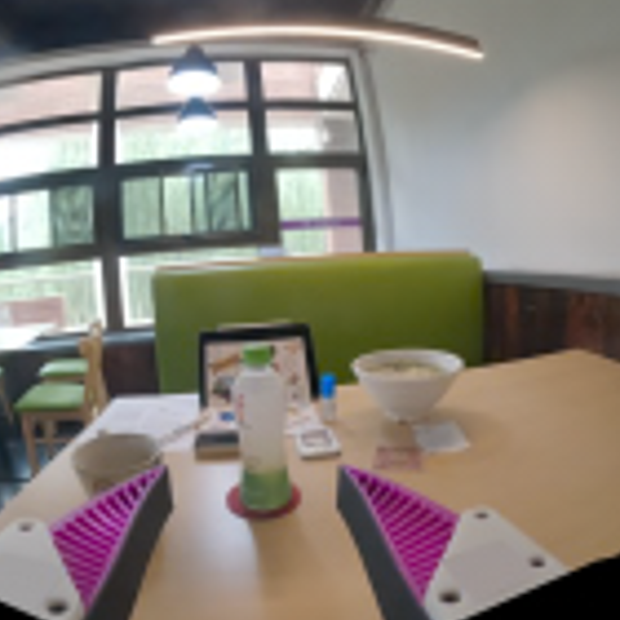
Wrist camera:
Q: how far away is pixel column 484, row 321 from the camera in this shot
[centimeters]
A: Around 151.6 cm.
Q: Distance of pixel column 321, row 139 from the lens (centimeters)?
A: I'd estimate 324.7 cm.
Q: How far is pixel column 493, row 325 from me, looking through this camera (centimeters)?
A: Estimated at 145.0 cm.
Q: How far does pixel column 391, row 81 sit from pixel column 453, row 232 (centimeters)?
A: They're about 135.8 cm apart.
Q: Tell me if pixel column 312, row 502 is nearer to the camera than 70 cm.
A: Yes.
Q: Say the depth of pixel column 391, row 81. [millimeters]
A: I'd say 2563 mm.
